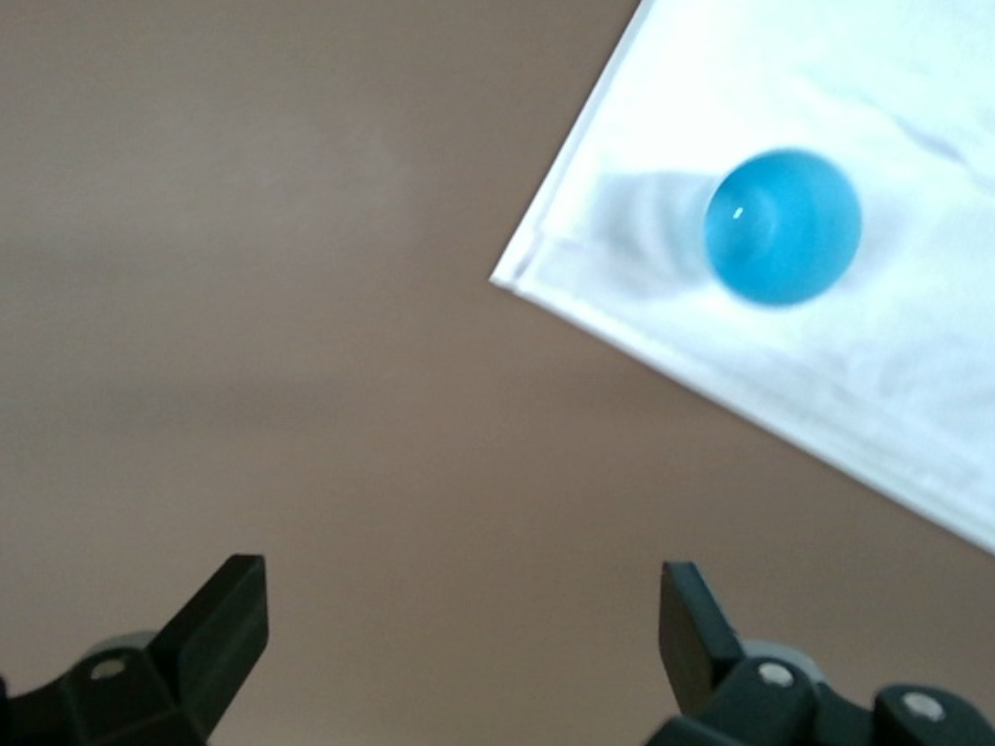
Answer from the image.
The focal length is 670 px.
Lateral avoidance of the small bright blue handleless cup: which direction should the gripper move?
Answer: left
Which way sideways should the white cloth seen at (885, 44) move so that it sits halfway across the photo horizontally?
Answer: left
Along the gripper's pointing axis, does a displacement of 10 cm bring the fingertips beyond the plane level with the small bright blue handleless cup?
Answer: No
